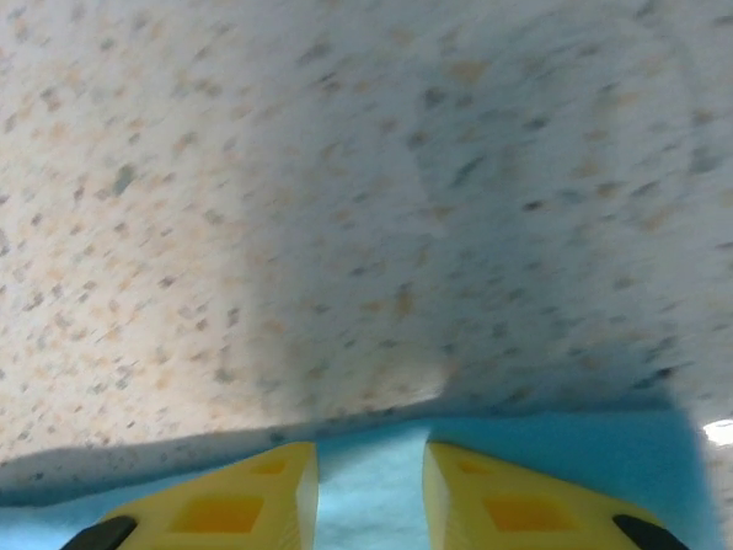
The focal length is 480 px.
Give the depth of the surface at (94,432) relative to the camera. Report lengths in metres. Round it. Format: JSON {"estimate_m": 0.12}
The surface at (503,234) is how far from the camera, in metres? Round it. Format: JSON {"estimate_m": 0.08}
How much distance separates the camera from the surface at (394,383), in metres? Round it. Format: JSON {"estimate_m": 0.09}
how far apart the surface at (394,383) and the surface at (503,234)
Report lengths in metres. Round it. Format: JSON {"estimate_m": 0.03}
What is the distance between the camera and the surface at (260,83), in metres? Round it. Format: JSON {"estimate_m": 0.08}
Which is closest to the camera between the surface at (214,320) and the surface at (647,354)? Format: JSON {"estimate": "surface at (647,354)"}
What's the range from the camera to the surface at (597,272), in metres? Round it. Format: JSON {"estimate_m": 0.08}
